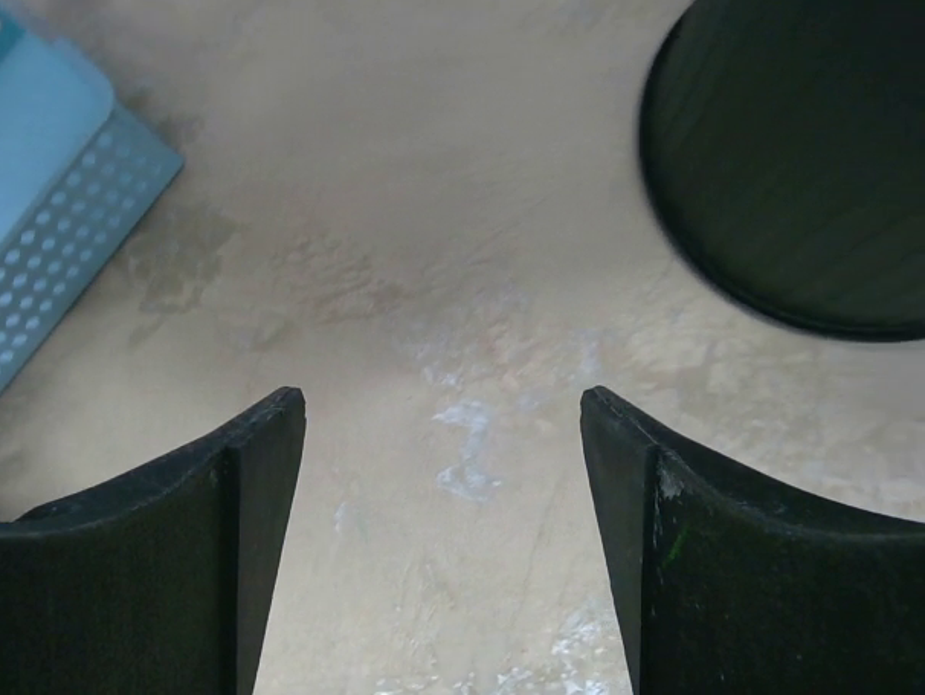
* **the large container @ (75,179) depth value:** 0.352 meters
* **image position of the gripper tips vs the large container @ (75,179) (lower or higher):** Lower
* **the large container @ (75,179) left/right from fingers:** Left: 0.219 meters
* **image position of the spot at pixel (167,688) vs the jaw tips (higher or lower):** Lower
